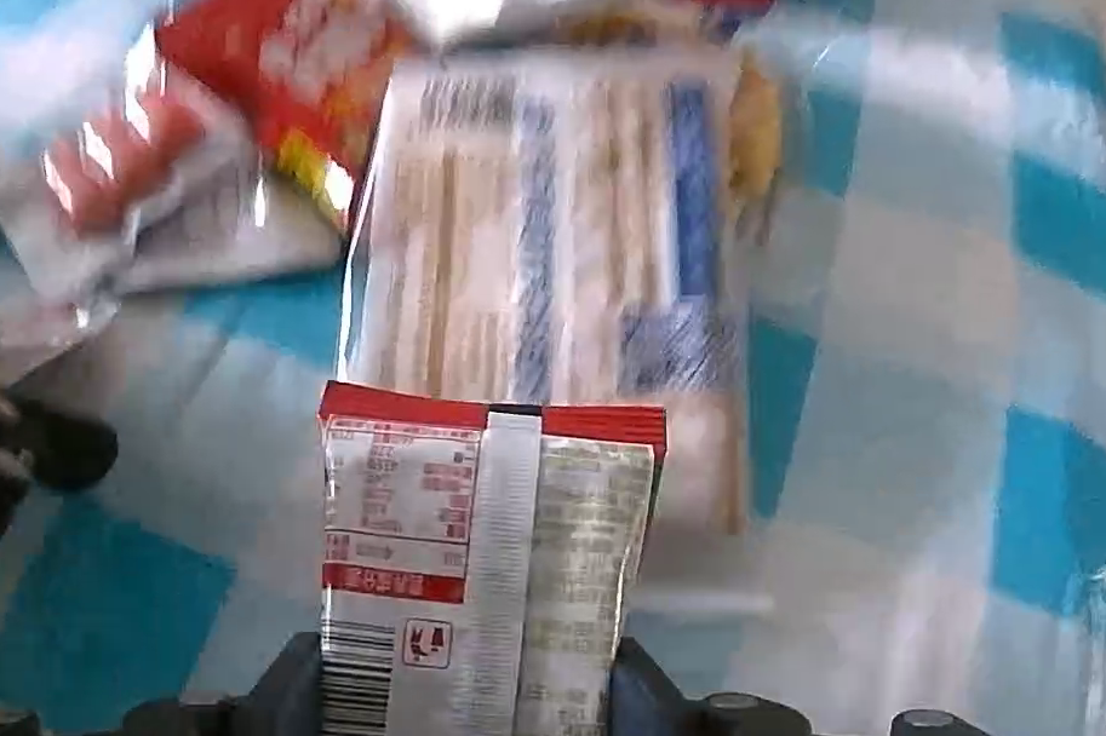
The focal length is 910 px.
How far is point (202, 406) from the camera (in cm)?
22.7
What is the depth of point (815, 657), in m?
0.182
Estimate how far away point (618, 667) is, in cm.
12.1
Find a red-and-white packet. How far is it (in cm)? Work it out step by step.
Location: (481, 536)
Edge pixels: (323, 643), (611, 661)
Apparent span = √((611 - 323)² + (661 - 643)²) = 289 px
Real span ≈ 4.1 cm
Depth = focal length · real span / apparent span = 910 · 4.1 / 289 = 12.9 cm
